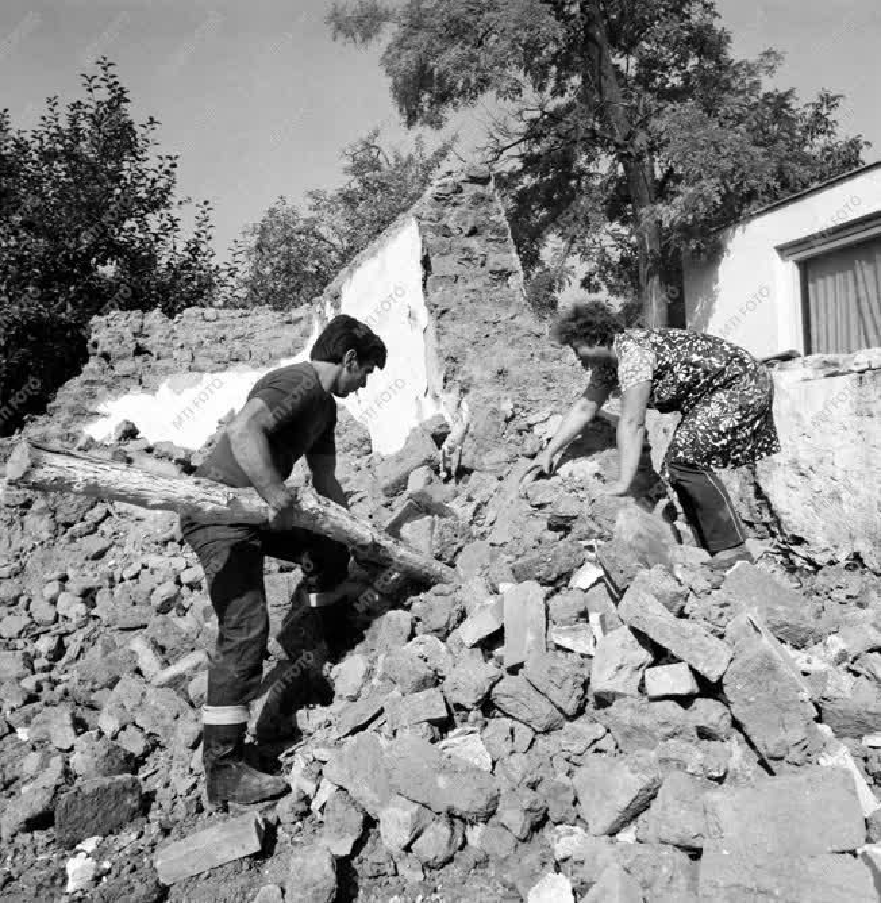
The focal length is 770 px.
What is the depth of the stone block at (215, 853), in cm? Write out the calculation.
Opposite edges: (154, 868), (264, 827)
True size ≈ 39.0 cm
Size in pixels = √((264 − 154)² + (868 − 827)²) = 117 px
Distance from the camera = focal length × true size / size in pixels = 770 × 39.0 / 117 = 256.7 cm
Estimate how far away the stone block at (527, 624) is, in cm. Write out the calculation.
Opposite edges: (524, 581), (524, 664)
True size ≈ 32.5 cm
Size in pixels = 664 − 581 = 83 px
Distance from the camera = focal length × true size / size in pixels = 770 × 32.5 / 83 = 301.5 cm
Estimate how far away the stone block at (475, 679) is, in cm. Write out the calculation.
Opposite edges: (482, 654), (447, 703)
True size ≈ 23.1 cm
Size in pixels = √((482 − 447)² + (703 − 654)²) = 60 px
Distance from the camera = focal length × true size / size in pixels = 770 × 23.1 / 60 = 296.4 cm
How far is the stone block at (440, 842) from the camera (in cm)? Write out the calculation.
Opposite edges: (459, 819), (420, 864)
True size ≈ 19.0 cm
Size in pixels = √((459 − 420)² + (864 − 819)²) = 60 px
Distance from the camera = focal length × true size / size in pixels = 770 × 19.0 / 60 = 243.8 cm
